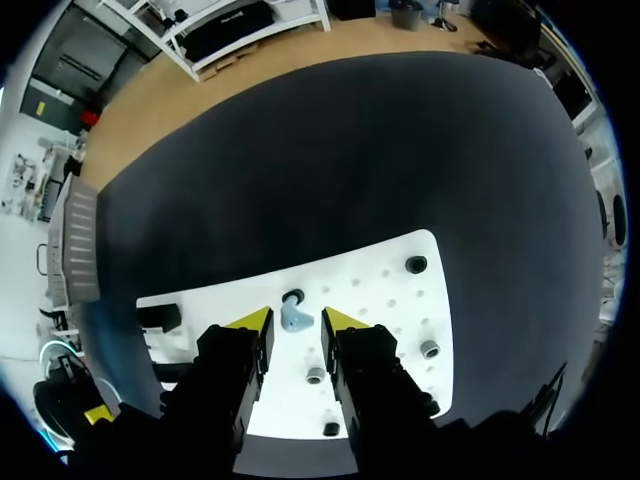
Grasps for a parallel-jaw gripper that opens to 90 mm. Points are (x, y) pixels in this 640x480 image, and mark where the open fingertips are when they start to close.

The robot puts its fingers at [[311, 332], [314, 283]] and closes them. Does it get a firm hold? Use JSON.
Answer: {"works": true}

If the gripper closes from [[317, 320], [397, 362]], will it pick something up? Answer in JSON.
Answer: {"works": false, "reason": "finger_hits_object"}

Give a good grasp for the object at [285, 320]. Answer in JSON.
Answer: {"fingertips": [[262, 278], [341, 332]]}

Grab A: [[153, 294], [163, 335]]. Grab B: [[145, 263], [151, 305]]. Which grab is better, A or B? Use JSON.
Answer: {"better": "A", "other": "finger_hits_object"}

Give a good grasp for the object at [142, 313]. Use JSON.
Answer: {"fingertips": [[159, 293], [169, 336]]}

